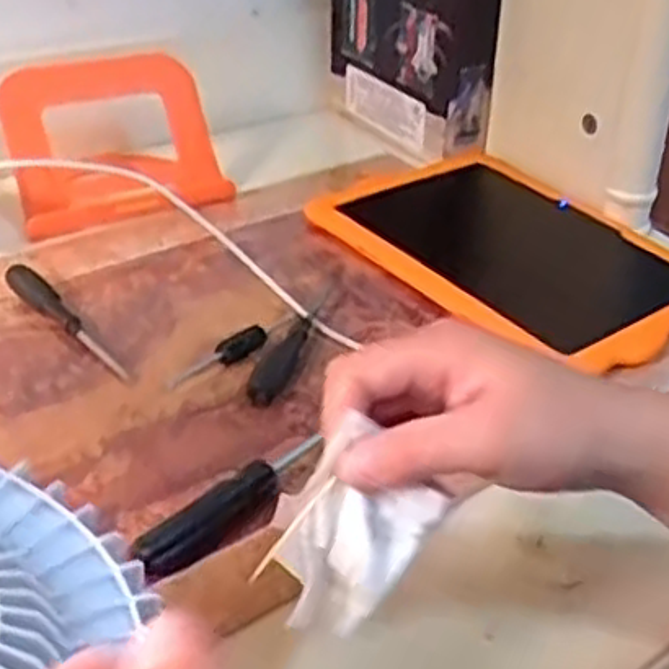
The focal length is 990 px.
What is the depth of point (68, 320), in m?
0.554
